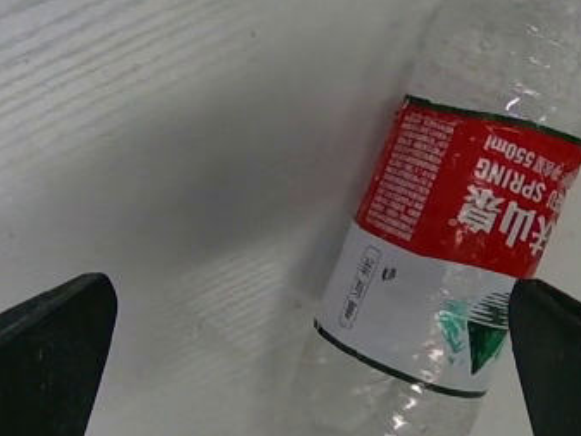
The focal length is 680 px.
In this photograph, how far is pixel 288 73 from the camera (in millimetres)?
234

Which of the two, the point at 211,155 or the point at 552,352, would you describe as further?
the point at 211,155

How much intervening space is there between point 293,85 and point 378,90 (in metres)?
0.03

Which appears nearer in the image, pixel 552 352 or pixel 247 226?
pixel 552 352

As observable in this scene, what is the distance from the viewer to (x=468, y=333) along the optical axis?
0.20 meters

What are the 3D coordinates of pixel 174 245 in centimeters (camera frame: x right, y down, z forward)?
(-4.0, 1.0, 23.7)

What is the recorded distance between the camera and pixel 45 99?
0.724 feet

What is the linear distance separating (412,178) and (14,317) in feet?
0.40

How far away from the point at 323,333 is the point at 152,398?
0.07m

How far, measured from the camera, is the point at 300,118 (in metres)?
0.24

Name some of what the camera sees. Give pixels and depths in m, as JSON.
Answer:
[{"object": "bottle", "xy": [464, 230], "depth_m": 0.194}]

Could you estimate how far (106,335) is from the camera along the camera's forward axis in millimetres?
149

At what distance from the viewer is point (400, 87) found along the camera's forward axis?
242mm

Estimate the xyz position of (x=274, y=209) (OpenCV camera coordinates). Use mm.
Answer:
(-5, -3, 241)

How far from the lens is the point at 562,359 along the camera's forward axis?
0.375 ft

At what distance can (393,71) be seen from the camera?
241 mm

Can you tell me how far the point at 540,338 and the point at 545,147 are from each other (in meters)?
0.08

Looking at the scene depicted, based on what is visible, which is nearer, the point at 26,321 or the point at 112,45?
the point at 26,321
